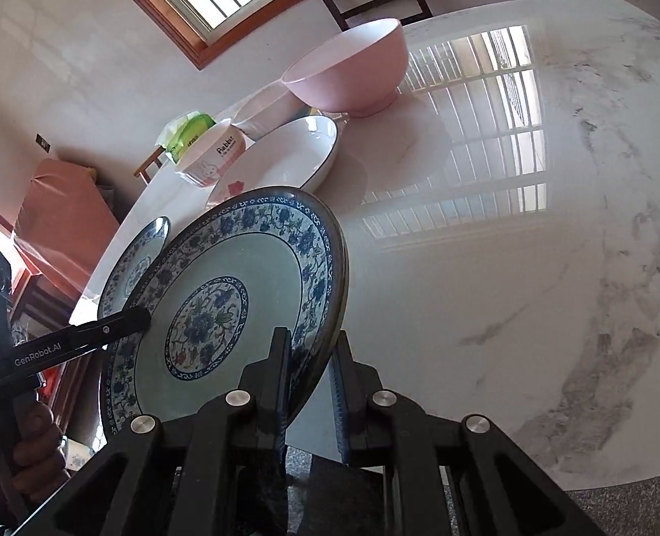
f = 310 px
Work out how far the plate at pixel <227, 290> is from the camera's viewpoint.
18.1 cm
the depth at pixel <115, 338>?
17.5 cm
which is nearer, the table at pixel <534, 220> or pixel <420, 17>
The table at pixel <534, 220>
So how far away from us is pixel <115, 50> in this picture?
100.2 cm
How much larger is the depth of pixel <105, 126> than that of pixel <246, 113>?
107.9 cm
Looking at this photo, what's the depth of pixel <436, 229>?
18.4 cm
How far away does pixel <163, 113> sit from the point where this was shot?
137.1 cm
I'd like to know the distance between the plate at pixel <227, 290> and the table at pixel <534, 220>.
18.8 cm
